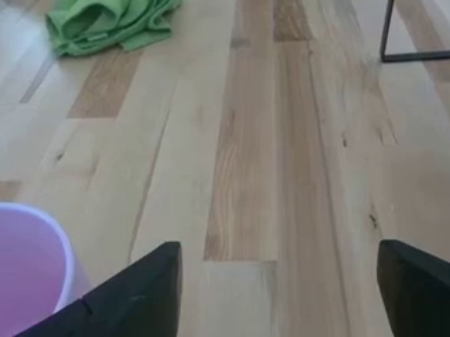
Q1. Where does the green cloth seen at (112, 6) sit, left or right, with respect to the gripper?
A1. left

Q2. Along the gripper's pointing direction, would the green cloth lie beyond a 8 inches advance? (yes/no)
A2. yes

